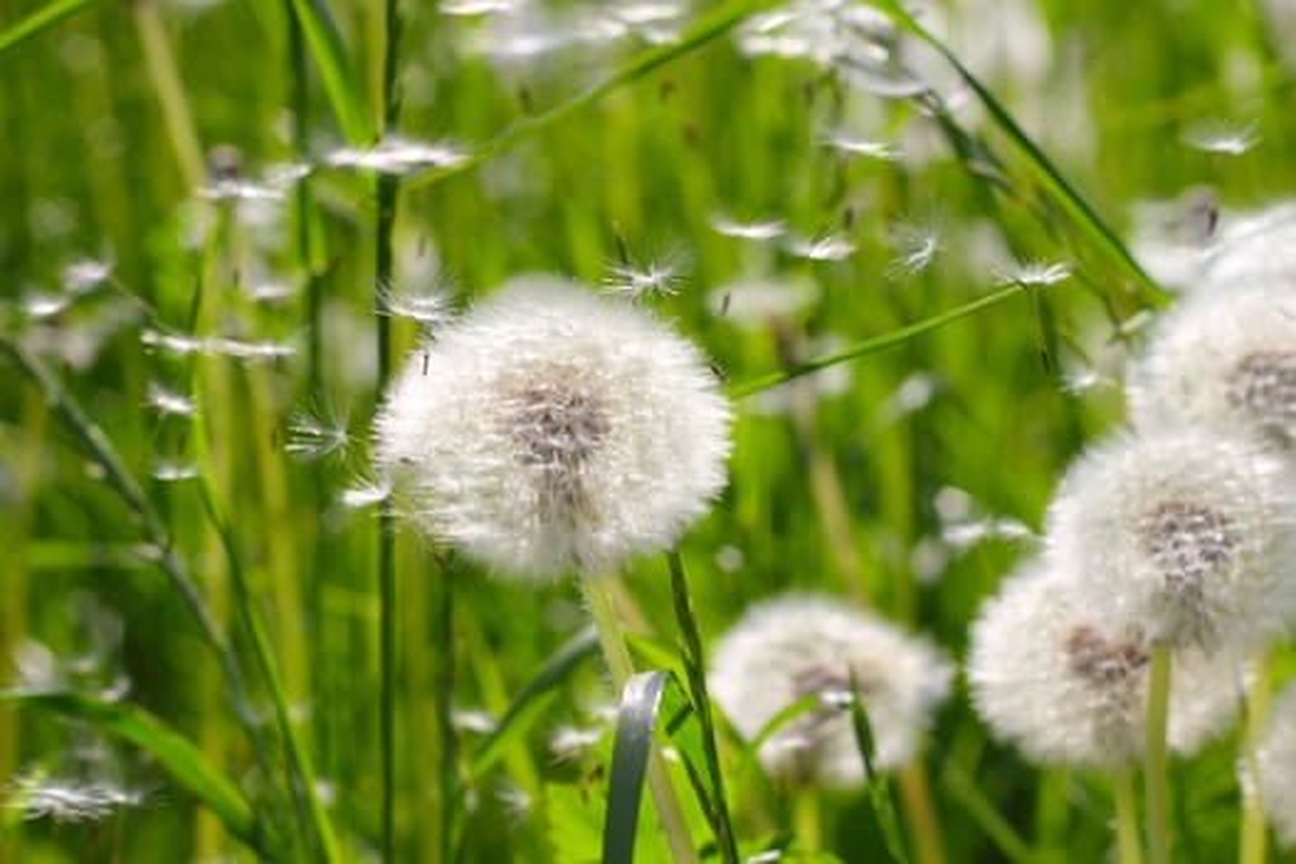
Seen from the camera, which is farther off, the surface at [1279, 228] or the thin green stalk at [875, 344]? The surface at [1279, 228].
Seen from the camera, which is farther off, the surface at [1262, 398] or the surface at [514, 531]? The surface at [1262, 398].
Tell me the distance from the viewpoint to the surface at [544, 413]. 35.5 cm.
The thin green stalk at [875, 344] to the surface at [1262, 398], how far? 6.8 cm.
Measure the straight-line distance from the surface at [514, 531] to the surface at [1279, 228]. 15.6 cm.
